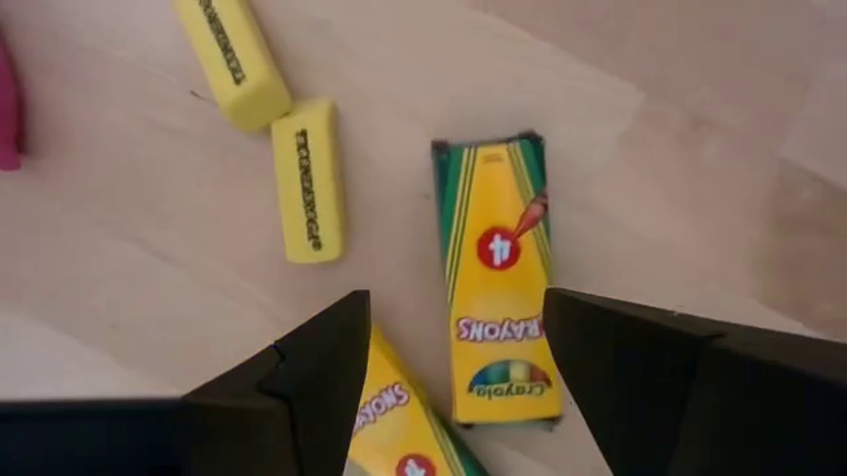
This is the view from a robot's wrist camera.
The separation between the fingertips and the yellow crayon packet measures 0.04 meters.
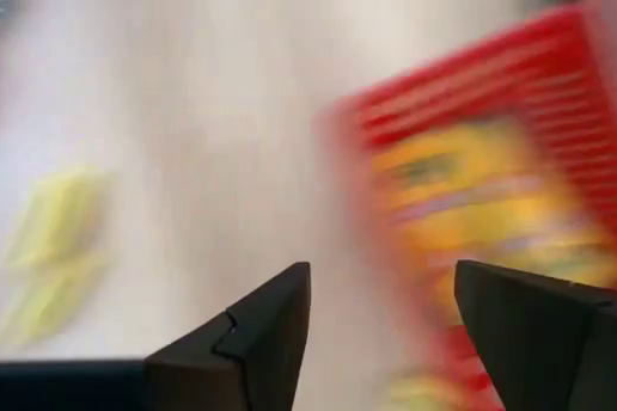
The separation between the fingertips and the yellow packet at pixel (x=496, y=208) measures 0.10 meters.
